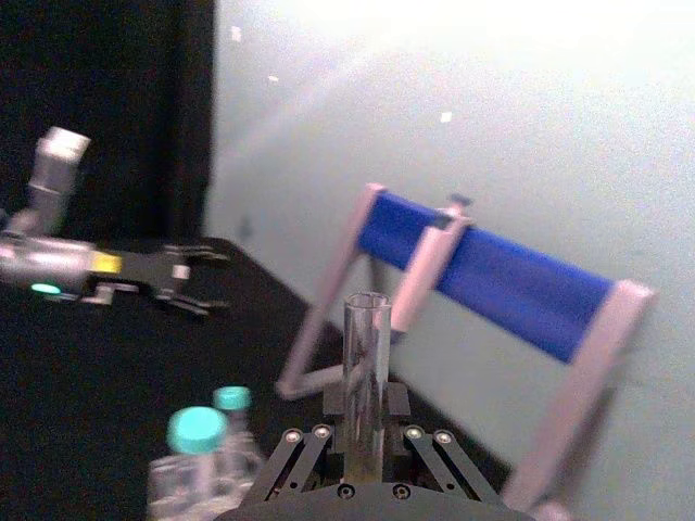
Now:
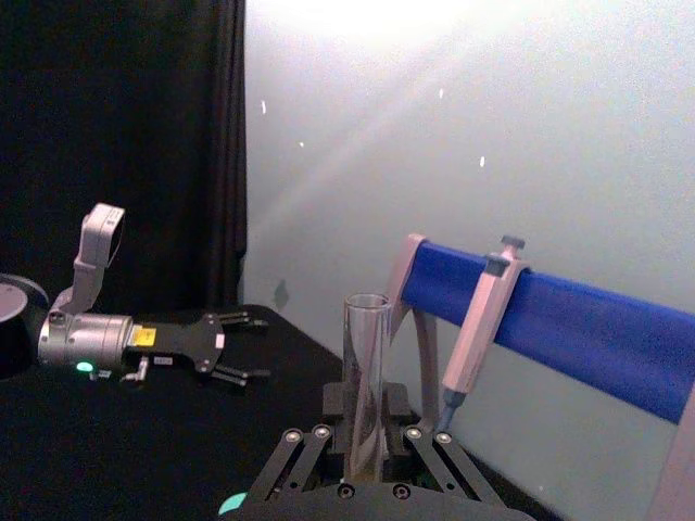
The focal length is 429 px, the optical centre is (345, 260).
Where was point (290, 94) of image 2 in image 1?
[263, 22]
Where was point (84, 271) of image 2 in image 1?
[46, 197]
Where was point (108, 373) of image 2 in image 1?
[69, 296]
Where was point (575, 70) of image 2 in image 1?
[541, 35]
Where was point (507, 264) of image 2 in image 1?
[454, 220]
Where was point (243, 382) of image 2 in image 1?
[204, 312]
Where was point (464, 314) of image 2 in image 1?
[411, 261]
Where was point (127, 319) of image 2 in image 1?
[88, 245]
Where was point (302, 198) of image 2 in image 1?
[270, 134]
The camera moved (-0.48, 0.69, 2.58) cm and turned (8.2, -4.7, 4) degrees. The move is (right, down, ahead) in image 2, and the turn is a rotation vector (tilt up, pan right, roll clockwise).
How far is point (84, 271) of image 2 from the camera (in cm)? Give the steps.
In image 1: (46, 197)
Lens distortion: small
Without the rotation = (46, 197) rotated by (-8.2, 4.7, -4) degrees = (96, 279)
Shift in x = 96 - 84 = 12 px
Pixels from centre = 96 - 345 = -249 px
Depth = (focal length · move right - pixels from centre · move ahead) / shift = (429 · (-0.48) - (-249) · 2.58) / 12 = (-205.92 - (-642.42)) / 12 = 436.5 / 12 = 36.4 cm
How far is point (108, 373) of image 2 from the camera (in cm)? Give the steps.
In image 1: (69, 296)
Lens distortion: small
Without the rotation = (69, 296) rotated by (-8.2, 4.7, -4) degrees = (115, 373)
Shift in x = 115 - 108 = 7 px, too small to triangulate
Estimated depth ≈ 44.7 cm
